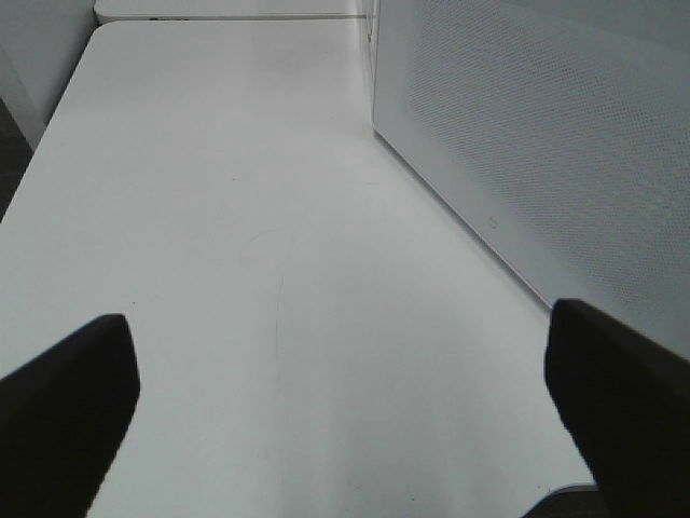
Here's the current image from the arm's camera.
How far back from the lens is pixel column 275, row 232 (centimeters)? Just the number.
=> 46.3
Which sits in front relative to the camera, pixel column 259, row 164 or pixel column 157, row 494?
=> pixel column 157, row 494
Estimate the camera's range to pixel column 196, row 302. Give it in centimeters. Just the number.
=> 41.6
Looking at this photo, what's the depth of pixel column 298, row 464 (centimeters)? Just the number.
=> 33.7
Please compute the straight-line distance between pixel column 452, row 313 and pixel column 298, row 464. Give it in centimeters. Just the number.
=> 15.8
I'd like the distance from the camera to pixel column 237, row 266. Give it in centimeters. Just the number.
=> 44.0
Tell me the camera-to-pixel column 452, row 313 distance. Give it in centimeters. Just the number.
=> 41.0
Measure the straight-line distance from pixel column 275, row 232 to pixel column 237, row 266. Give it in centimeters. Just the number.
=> 4.6
